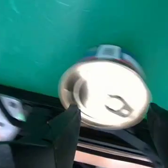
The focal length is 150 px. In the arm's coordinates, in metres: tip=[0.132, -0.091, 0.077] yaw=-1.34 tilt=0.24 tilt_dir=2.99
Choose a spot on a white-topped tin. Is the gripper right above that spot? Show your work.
White-topped tin: pixel (105, 101)
Spot straight below the gripper: (114, 85)
Error right in the image ≈ -0.008 m
Error up in the image ≈ -0.019 m
Image right, in the arm's axes = (cos(yaw), sin(yaw)) = (cos(-1.34), sin(-1.34)) = (0.229, -0.973)
Image up, in the arm's axes = (-sin(yaw), cos(yaw)) = (0.973, 0.229)
Move = error right * image right + error up * image up = -0.008 * (0.229, -0.973) + (-0.019) * (0.973, 0.229) = (-0.020, 0.003) m
Goal = tip + move = (0.132, -0.091) + (-0.020, 0.003) = (0.112, -0.088) m
Length of the move = sqrt((-0.020)^2 + 0.003^2) = 0.02022 m
Lined up (within 0.02 m)? 0.02022 >= 0.02, so no
